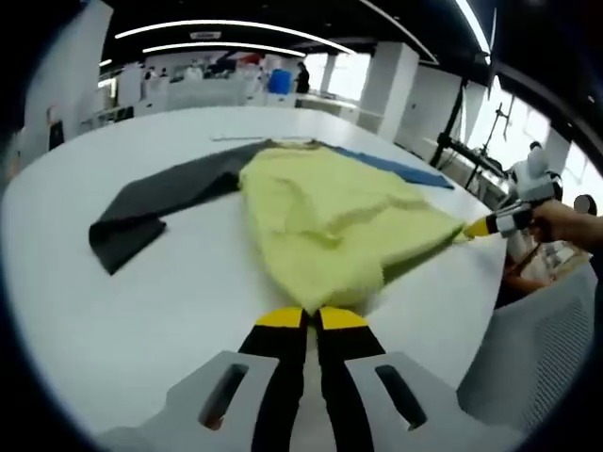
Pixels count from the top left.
viewer distance to pixel (176, 88) = 68 cm
pixel (313, 129)/pixel (326, 318) closer to camera = pixel (326, 318)
more remote of pixel (423, 234) and pixel (317, 56) = pixel (317, 56)
Euclidean pixel (323, 59)–pixel (326, 318) = 702 cm
pixel (323, 59) depth from viewpoint = 482 cm
camera range to pixel (415, 147) = 427 cm
